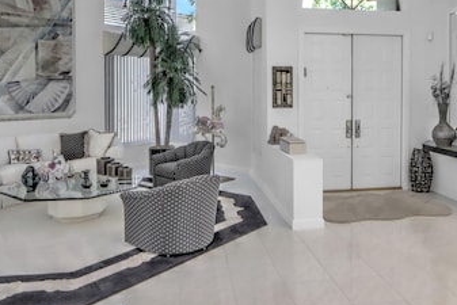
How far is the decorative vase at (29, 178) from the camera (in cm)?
515.6
